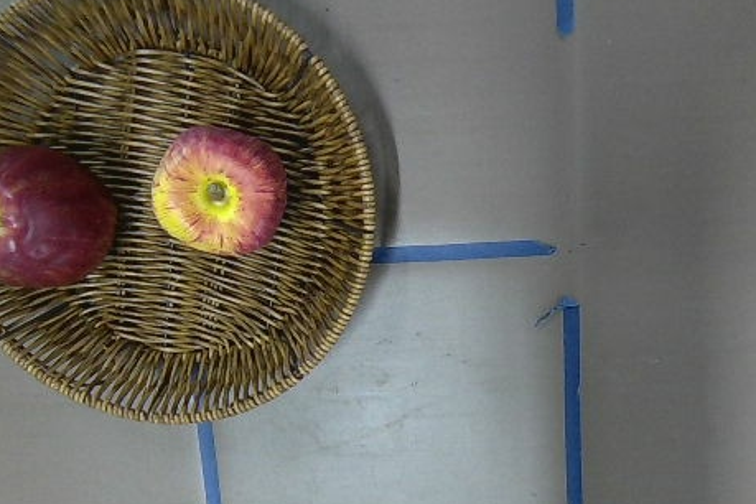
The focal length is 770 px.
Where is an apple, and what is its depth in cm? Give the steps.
Pixel: (219, 182)
Edges: (203, 249), (237, 130)
Size in pixels = √((237 - 203)² + (249 - 130)²) = 124 px
Physical size ≈ 6.5 cm
Distance from the camera = focal length · physical size / size in pixels = 770 · 6.5 / 124 = 40.4 cm
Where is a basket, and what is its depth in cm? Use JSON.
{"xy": [111, 61], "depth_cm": 44.5}
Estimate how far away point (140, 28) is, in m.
0.435
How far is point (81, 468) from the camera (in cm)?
51.8
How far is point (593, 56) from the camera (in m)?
0.441
